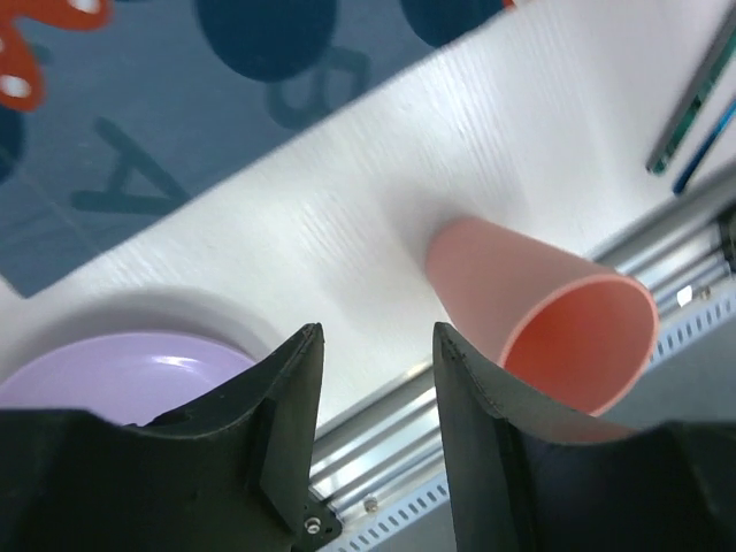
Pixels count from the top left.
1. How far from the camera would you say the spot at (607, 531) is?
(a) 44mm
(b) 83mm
a
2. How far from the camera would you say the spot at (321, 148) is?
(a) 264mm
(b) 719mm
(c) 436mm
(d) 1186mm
a
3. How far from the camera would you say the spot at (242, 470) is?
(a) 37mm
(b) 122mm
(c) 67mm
c
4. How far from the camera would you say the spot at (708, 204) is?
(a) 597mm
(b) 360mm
b
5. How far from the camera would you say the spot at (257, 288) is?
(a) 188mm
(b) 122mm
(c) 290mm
c
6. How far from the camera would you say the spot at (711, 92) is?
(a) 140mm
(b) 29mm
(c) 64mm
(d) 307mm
d
